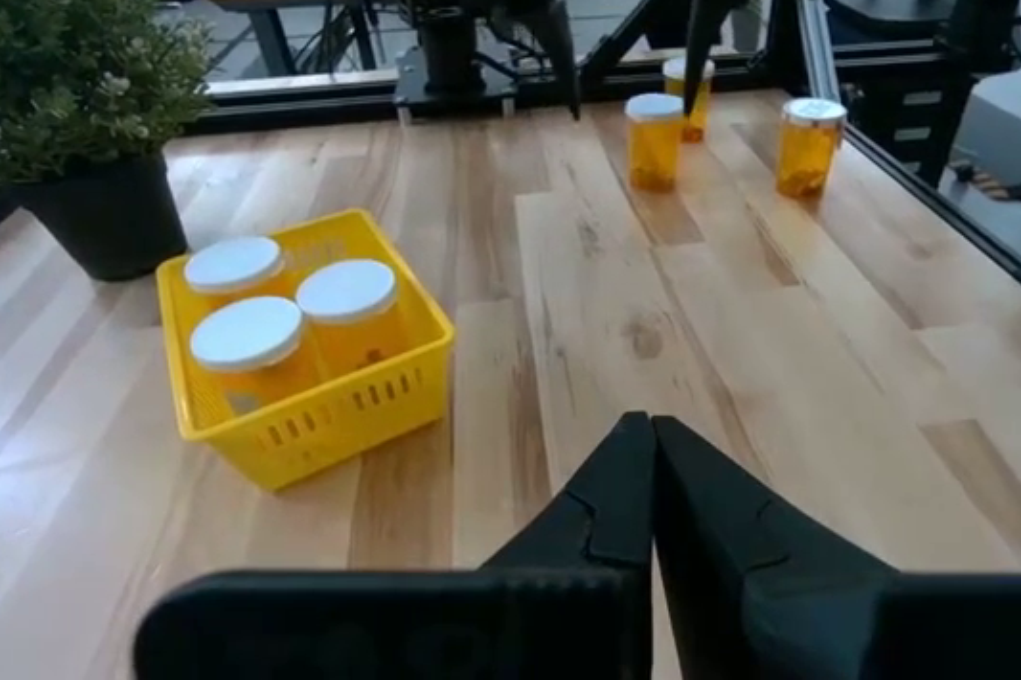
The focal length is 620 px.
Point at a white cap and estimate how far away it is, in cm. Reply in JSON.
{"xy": [248, 334], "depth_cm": 26.2}
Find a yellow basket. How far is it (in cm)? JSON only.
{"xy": [309, 431], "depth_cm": 26.7}
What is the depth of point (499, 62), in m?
0.672
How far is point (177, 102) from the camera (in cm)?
36.4
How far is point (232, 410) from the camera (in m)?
0.276
